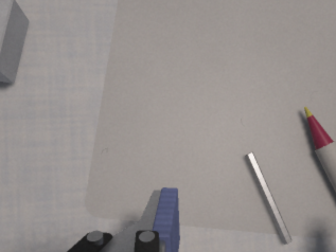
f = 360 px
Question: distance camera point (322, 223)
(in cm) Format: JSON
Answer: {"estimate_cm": 20.5}

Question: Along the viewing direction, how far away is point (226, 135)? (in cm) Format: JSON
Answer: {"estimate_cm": 21.3}

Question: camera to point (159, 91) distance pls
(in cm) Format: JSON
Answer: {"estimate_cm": 21.7}

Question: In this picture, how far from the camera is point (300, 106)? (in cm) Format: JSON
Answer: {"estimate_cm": 22.0}

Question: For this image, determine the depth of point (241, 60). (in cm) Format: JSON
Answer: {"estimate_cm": 22.3}

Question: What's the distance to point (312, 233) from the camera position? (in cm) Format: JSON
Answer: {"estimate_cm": 20.4}

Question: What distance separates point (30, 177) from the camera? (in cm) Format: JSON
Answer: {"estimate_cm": 20.4}

